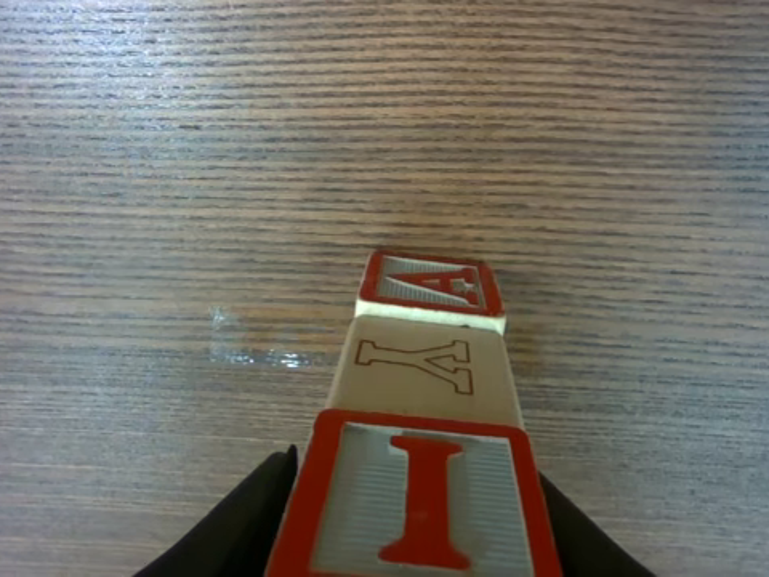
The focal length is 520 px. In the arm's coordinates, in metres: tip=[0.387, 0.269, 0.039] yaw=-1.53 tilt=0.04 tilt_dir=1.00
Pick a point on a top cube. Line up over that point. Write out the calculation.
Top cube: at (428, 489)
Spot straight below the gripper: (404, 344)
Gap right in the picture ≈ 0.005 m
Gap up in the picture ≈ 0.020 m, after correcting for the viewing angle (in raw pixels, the point is below the landing spot)
Picture right, in the arm's axes = (cos(yaw), sin(yaw)) = (cos(-1.53), sin(-1.53)) = (0.041, -0.999)
Picture up, in the arm's axes = (-sin(yaw), cos(yaw)) = (0.999, 0.041)
Move = gap right × picture right + gap up × picture up = 0.005 × (0.041, -0.999) + 0.020 × (0.999, 0.041) = (0.020, -0.004) m
Goal = tip + move = (0.387, 0.269) + (0.020, -0.004) = (0.407, 0.265) m
Distance to move = √(0.020² + (-0.004)²) = 0.02040 m
Lined up to begin with (within 0.02 m)? 0.02040 ≥ 0.02, so no
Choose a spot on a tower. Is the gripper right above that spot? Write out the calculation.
Tower: at (412, 369)
Spot straight below the gripper: (404, 344)
Gap right in the picture ≈ 0.003 m
Gap up in the picture ≈ 0.023 m, after correcting for the viewing angle (in raw pixels, the point is below the landing spot)
Picture right, in the arm's axes = (cos(yaw), sin(yaw)) = (cos(-1.53), sin(-1.53)) = (0.041, -0.999)
Picture up, in the arm's axes = (-sin(yaw), cos(yaw)) = (0.999, 0.041)
Move = gap right × picture right + gap up × picture up = 0.003 × (0.041, -0.999) + 0.023 × (0.999, 0.041) = (0.023, -0.002) m
Goal = tip + move = (0.387, 0.269) + (0.023, -0.002) = (0.410, 0.267) m
Distance to move = √(0.023² + (-0.002)²) = 0.023 m
Lined up (within 0.02 m)? 0.023 ≥ 0.02, so no
